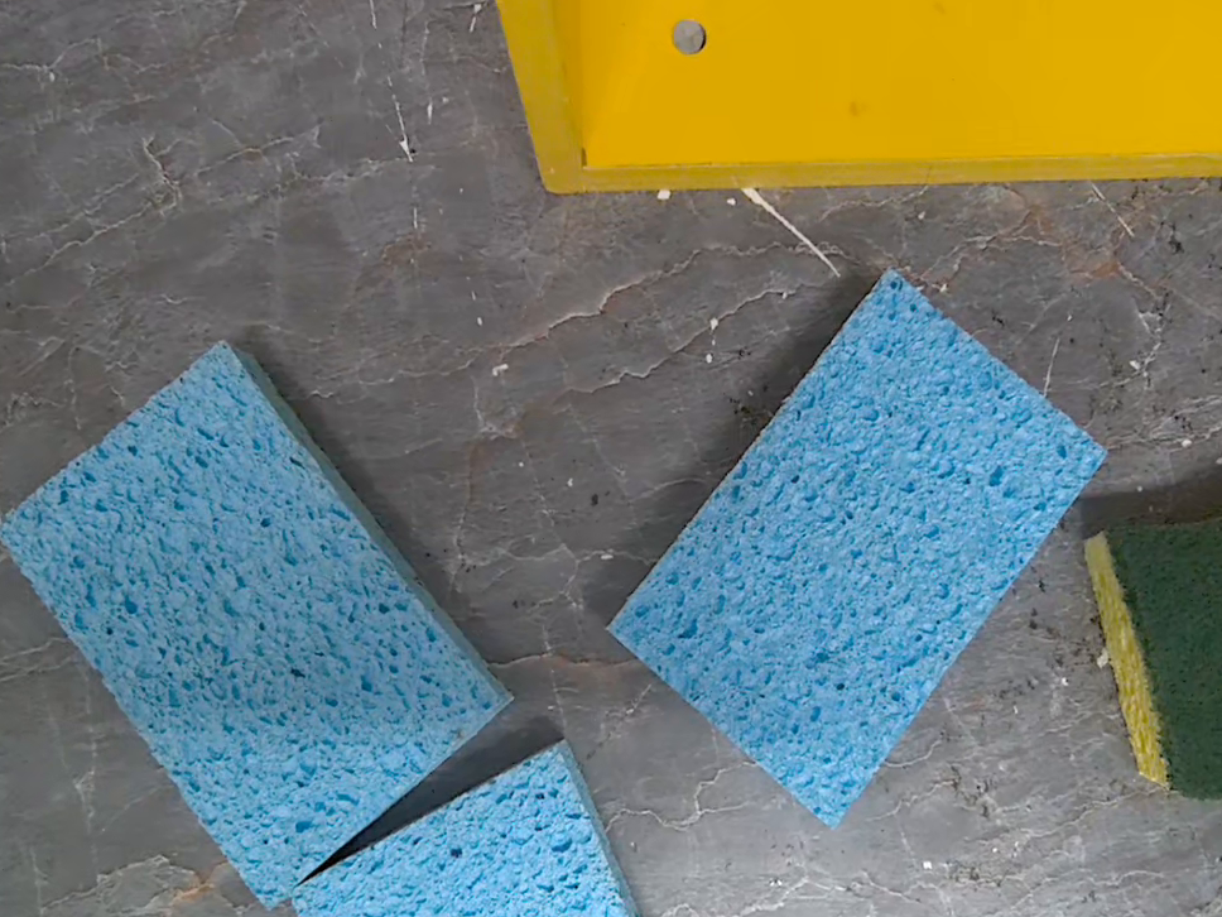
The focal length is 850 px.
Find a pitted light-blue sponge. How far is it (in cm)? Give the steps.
Pixel: (289, 671)
Edges: (107, 436), (388, 804)
Apparent size = √((388 − 107)² + (804 − 436)²) = 463 px
Actual size ≈ 11.8 cm
Depth = focal length × actual size / apparent size = 850 × 11.8 / 463 = 21.7 cm
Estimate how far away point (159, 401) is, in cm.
22.5
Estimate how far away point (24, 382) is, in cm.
24.0
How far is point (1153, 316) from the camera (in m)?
0.250
